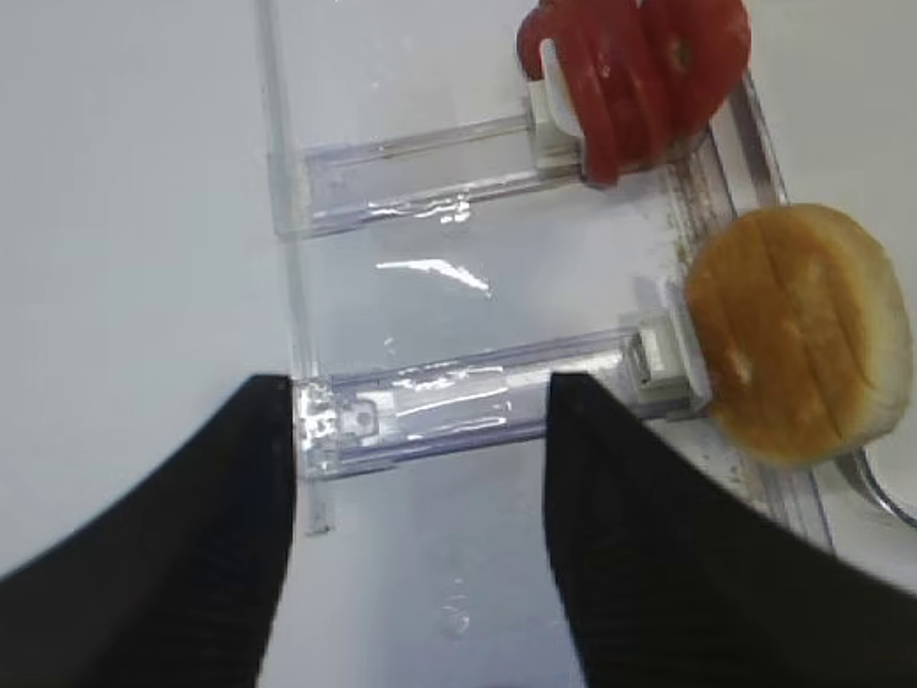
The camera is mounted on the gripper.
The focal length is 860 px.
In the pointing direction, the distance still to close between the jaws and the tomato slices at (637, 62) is 22cm.
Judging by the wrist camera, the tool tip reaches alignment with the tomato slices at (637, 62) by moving up.
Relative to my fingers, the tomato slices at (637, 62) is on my right.
